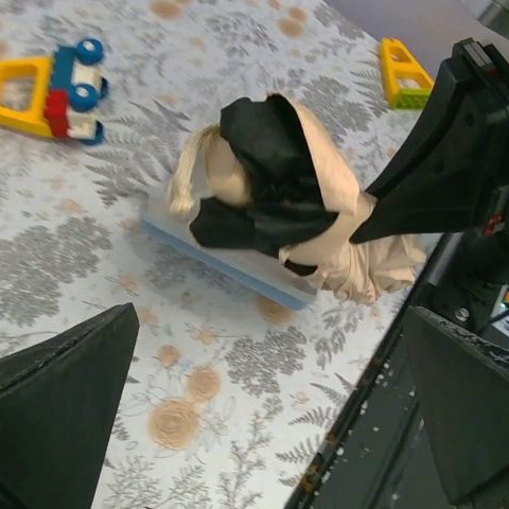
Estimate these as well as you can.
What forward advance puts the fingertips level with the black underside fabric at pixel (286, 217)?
92 mm
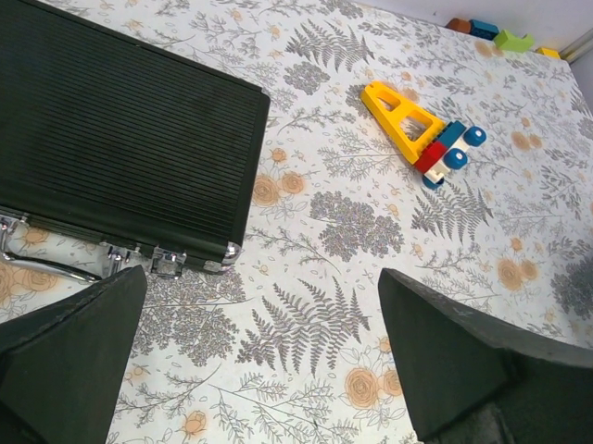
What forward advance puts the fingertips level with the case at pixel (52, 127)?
196 mm
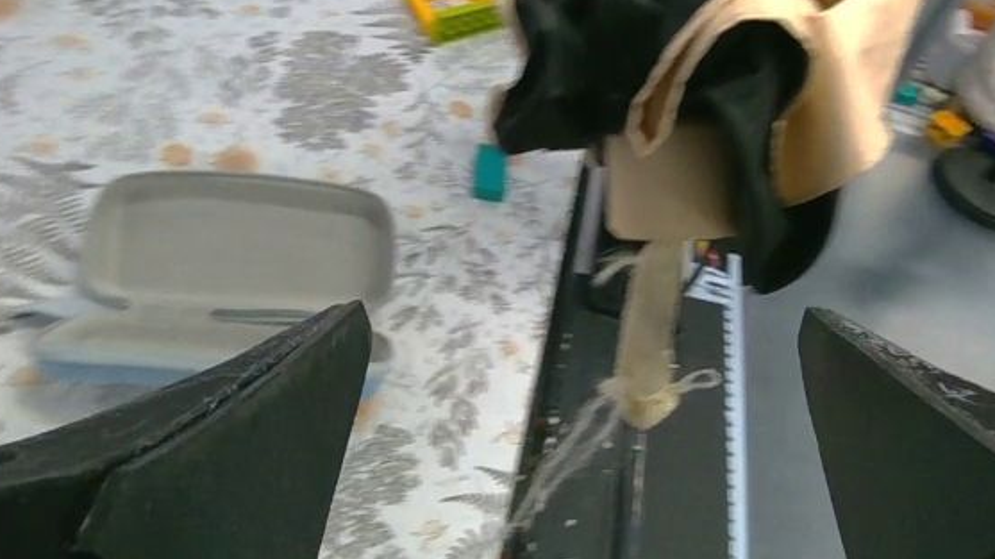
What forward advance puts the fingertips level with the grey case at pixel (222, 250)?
212 mm
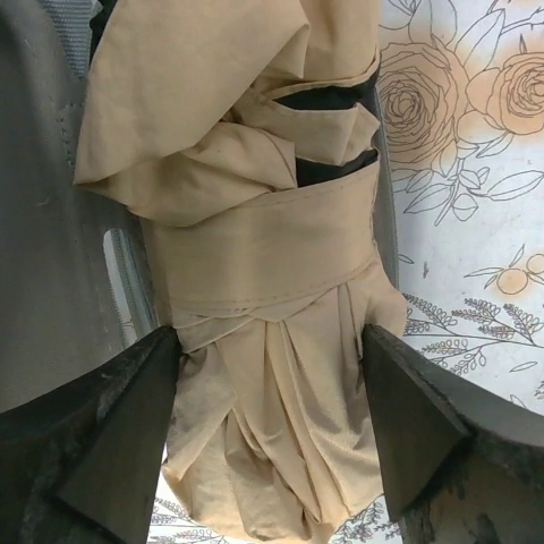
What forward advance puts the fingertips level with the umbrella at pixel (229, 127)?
14 mm
